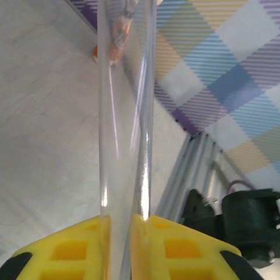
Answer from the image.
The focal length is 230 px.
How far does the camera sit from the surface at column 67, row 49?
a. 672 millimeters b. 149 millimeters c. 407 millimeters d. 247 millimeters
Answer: c
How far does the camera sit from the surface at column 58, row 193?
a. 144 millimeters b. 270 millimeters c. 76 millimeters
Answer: b
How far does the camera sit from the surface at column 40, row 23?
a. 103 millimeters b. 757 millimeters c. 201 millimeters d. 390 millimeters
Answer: d
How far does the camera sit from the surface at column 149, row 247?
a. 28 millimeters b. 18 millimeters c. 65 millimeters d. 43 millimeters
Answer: c
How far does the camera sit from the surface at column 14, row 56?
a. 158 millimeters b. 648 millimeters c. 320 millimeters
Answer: c
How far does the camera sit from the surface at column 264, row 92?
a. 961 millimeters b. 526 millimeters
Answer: b
